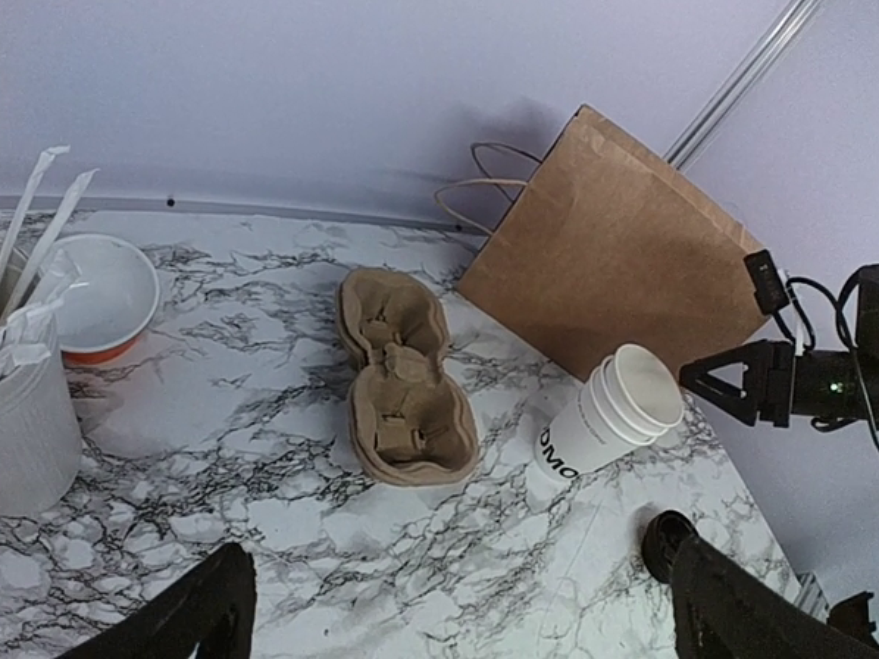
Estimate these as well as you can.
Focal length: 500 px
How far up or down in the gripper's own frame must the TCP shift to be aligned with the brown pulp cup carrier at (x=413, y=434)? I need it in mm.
down: 183 millimeters
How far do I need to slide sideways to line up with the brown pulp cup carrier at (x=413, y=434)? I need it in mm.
left: 39 millimeters
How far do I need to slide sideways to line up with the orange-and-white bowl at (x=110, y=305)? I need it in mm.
left: 282 millimeters
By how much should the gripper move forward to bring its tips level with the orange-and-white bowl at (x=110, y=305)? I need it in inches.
9.7 inches
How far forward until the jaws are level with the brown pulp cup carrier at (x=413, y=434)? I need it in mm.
278 millimeters
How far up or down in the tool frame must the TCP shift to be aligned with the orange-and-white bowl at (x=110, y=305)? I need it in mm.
down: 45 millimeters
